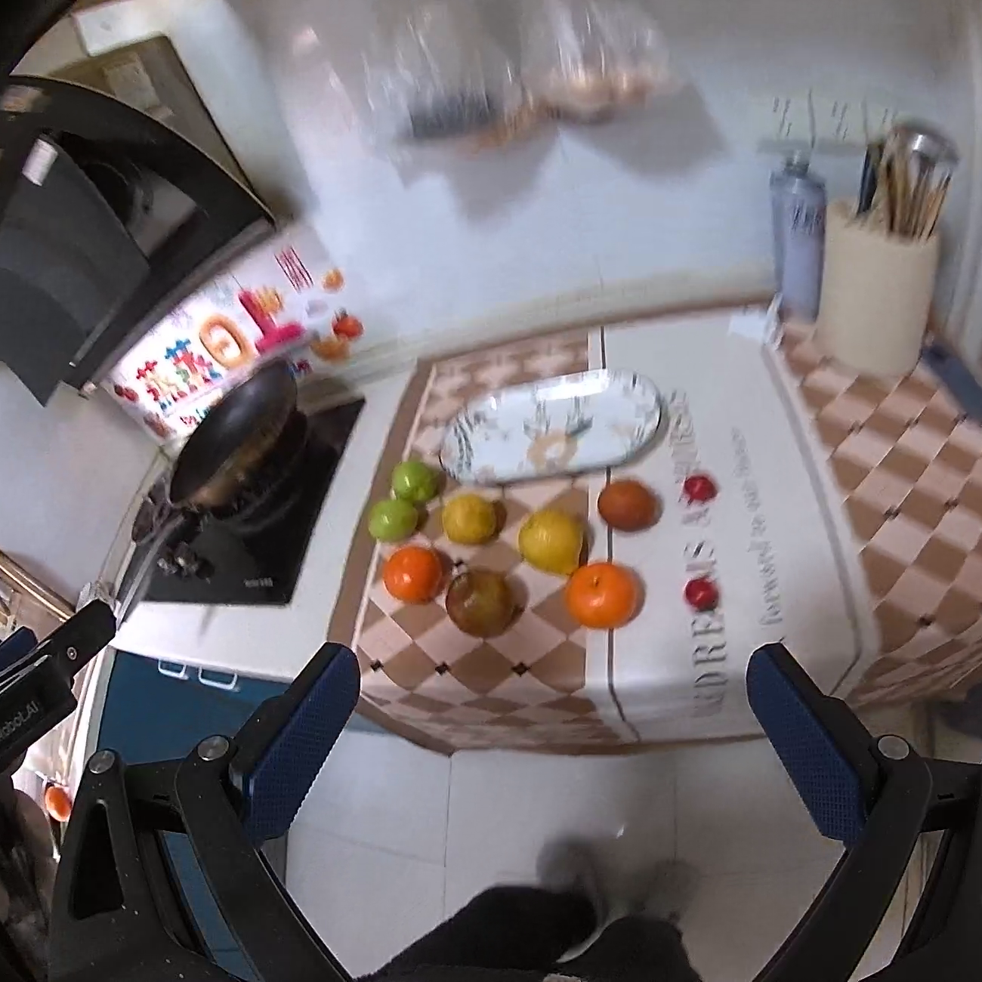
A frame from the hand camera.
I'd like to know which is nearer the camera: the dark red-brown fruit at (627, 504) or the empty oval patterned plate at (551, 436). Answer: The dark red-brown fruit.
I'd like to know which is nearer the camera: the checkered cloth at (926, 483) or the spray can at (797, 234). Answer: The checkered cloth.
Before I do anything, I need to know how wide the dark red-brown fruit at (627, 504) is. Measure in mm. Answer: Roughly 62 mm.
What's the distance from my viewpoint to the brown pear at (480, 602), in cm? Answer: Roughly 41.0 cm.
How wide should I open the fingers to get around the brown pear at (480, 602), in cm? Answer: Roughly 6.8 cm.
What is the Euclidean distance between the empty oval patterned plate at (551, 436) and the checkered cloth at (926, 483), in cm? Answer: Roughly 44.8 cm.
